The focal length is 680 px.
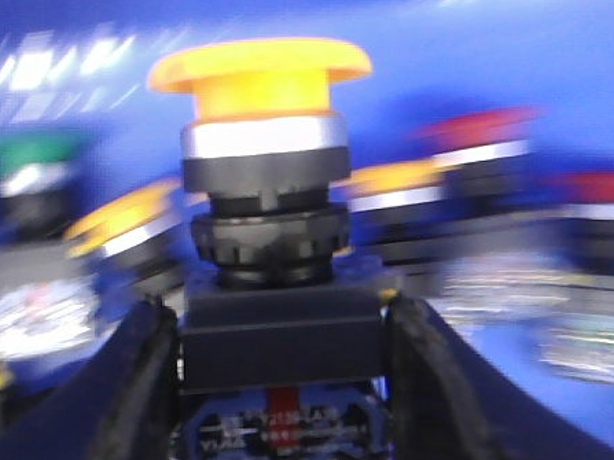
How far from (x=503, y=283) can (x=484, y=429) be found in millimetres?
181

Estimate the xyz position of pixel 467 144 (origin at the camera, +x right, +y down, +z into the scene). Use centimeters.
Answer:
(5.9, -3.1, 24.9)

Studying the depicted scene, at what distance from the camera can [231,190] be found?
108 millimetres

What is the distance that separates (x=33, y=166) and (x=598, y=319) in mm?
206

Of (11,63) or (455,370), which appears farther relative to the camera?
(11,63)

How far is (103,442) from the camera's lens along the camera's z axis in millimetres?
71

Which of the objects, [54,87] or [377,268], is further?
[54,87]

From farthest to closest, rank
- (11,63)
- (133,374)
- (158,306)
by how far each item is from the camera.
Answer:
(11,63), (158,306), (133,374)

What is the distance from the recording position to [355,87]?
273 mm

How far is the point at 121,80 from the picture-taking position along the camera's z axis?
10.47 inches

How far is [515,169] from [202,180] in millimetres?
168

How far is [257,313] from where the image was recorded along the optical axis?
0.109 meters

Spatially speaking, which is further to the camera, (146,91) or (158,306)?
(146,91)

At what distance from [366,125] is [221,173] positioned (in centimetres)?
17.3

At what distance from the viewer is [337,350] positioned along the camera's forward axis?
0.110 m

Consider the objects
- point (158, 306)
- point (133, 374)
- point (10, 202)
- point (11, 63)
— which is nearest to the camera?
point (133, 374)

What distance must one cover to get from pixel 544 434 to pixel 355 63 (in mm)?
66

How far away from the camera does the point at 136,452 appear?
82mm

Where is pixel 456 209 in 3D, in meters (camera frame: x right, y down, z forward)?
(0.055, -0.008, 0.250)

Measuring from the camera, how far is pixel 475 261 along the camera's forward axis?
9.76 inches

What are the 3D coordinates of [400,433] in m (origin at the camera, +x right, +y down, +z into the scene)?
(0.014, 0.031, 0.106)

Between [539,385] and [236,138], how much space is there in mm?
212

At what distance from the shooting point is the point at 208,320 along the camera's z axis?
10.9 centimetres
